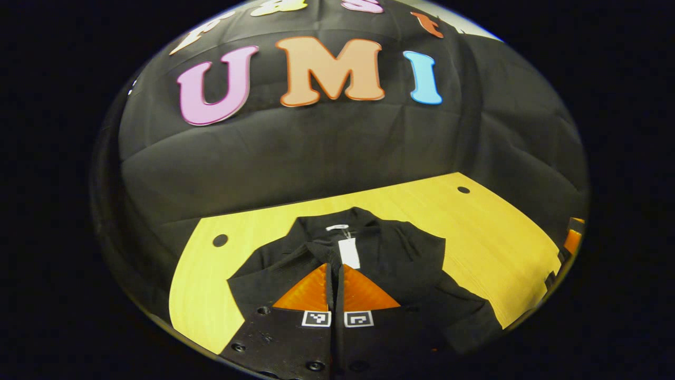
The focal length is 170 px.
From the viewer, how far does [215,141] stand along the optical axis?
38.5 cm

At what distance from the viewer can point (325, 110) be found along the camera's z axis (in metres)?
0.43

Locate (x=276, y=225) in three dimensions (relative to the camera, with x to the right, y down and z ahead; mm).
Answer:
(-163, 101, 419)

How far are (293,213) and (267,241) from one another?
0.436 ft

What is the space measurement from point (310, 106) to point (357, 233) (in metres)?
0.40

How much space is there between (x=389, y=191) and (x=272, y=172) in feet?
1.28

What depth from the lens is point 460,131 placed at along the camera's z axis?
54.9 cm

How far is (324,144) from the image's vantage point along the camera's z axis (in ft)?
1.59

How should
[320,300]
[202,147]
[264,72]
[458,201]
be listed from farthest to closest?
[458,201]
[202,147]
[264,72]
[320,300]

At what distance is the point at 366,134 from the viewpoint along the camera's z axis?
0.50 meters

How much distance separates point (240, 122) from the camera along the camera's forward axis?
383 mm

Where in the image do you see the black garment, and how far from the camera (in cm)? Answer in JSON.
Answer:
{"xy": [401, 254], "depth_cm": 27.9}

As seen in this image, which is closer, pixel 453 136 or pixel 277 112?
pixel 277 112

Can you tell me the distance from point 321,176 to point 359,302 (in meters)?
0.48

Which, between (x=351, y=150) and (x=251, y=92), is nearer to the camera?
(x=251, y=92)

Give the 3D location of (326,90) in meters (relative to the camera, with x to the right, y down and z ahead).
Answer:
(-0.032, -0.331, 0.398)

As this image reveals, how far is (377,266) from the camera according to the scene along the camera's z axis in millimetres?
262

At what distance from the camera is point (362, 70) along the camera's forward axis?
0.38 metres
